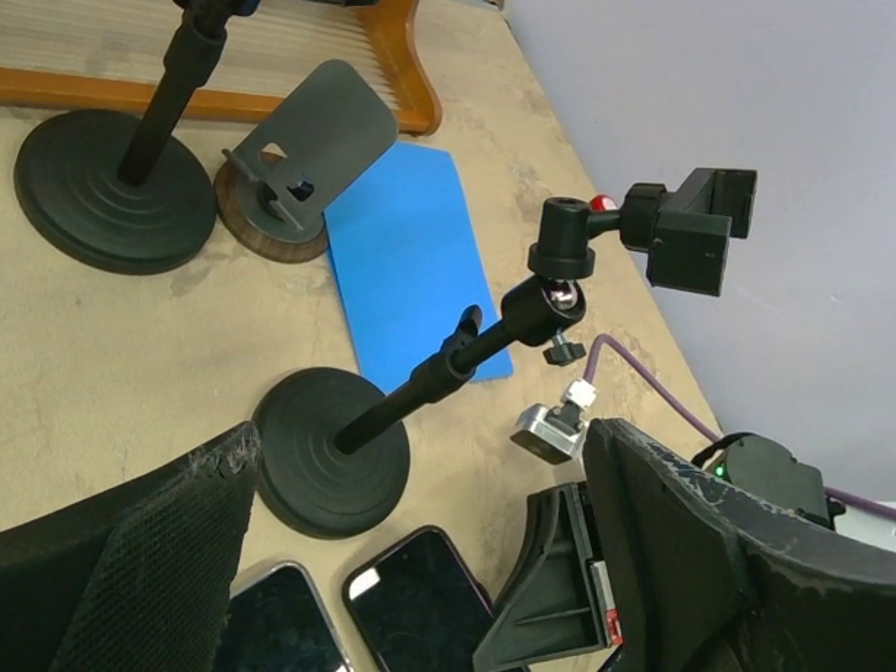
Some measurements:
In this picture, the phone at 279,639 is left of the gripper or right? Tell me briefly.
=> With respect to the fingers, the phone at 279,639 is located on the left.
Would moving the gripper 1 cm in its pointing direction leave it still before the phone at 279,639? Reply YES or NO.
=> YES
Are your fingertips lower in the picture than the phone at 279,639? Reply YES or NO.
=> NO.
